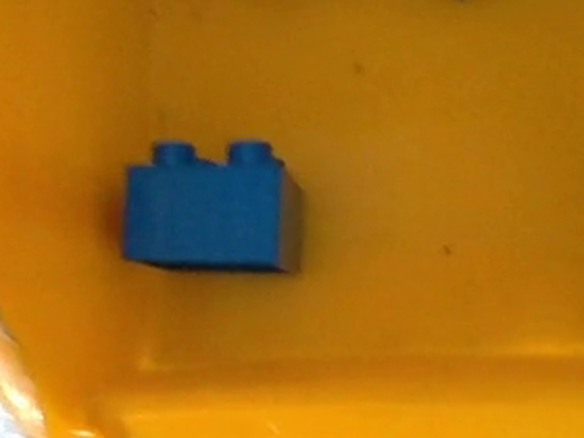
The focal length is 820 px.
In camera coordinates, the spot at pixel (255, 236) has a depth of 16 cm.
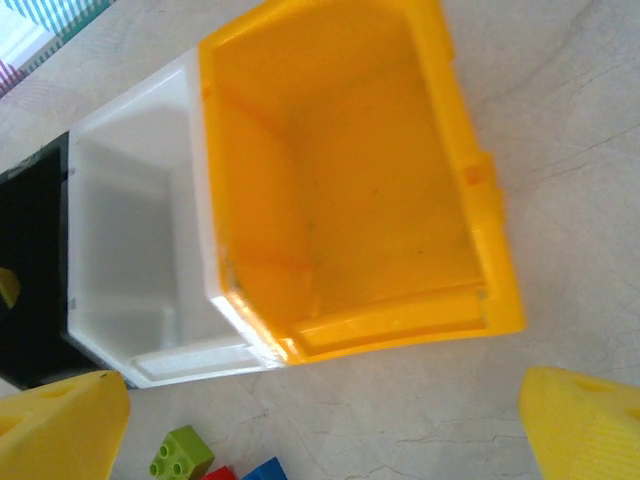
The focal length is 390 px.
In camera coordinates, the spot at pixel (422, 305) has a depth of 17 cm.
